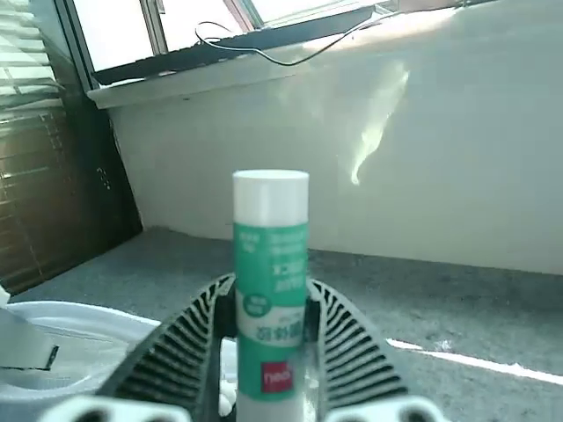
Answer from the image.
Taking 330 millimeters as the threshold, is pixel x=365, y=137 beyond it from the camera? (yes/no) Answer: Yes
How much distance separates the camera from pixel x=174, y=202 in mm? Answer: 719 millimeters
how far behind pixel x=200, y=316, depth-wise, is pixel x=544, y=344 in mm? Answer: 228 millimeters
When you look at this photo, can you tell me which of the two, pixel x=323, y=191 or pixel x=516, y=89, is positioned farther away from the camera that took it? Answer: Pixel x=323, y=191
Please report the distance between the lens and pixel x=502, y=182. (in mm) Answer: 418 millimeters
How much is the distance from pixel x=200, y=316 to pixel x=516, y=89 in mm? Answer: 391 millimeters
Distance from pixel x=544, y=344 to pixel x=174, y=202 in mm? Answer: 588 millimeters
